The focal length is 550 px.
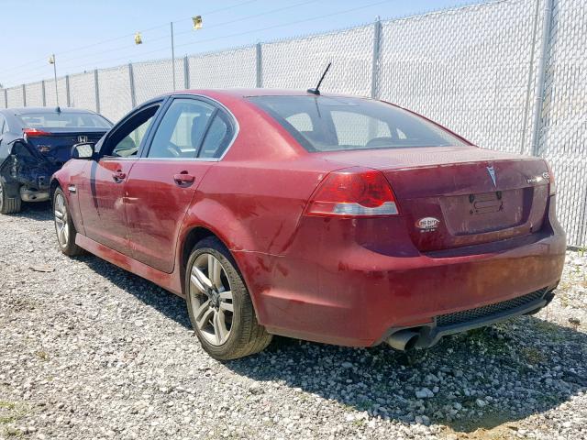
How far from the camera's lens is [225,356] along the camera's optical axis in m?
3.15

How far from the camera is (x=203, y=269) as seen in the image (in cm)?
333

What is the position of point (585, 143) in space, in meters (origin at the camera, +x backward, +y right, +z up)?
(-5.79, 3.09, 0.81)

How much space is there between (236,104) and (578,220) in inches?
169

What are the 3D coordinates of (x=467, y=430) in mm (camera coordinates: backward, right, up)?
(-2553, 811, -982)

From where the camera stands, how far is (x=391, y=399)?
9.23 feet

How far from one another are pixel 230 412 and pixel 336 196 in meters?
1.21

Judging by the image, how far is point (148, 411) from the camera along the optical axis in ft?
9.03

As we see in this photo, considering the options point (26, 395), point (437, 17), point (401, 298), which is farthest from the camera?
point (437, 17)

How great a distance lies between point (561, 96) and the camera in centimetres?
601

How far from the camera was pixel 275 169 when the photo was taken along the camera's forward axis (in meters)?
2.81

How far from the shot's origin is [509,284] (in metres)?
2.75

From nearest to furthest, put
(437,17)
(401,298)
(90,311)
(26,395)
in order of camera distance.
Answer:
(401,298) → (26,395) → (90,311) → (437,17)

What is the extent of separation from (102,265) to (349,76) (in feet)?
15.9

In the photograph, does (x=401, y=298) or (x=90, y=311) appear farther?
(x=90, y=311)

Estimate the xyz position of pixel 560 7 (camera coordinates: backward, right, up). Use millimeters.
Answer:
(-5973, 2918, 2317)

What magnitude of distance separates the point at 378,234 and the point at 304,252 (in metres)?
0.37

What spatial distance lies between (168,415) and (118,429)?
0.79 feet

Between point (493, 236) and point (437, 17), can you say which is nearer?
point (493, 236)

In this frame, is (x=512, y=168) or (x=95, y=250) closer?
(x=512, y=168)

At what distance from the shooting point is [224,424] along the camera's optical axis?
263 centimetres

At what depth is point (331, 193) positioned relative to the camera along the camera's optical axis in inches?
99.0

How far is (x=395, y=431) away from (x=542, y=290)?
3.95 ft
